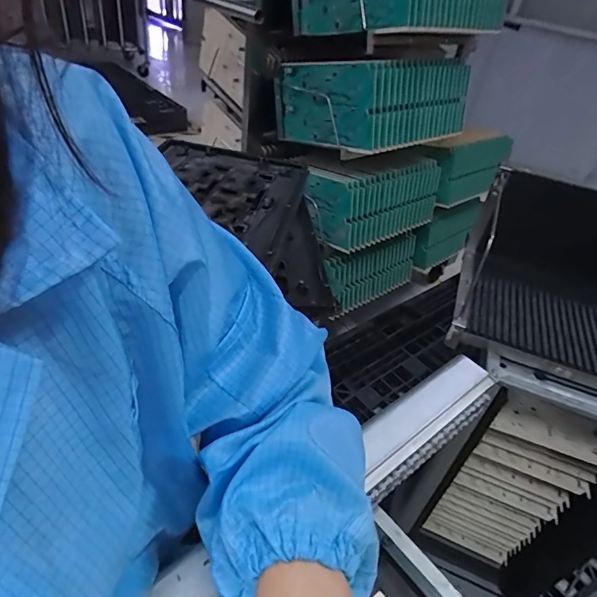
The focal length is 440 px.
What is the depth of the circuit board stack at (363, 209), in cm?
115.1
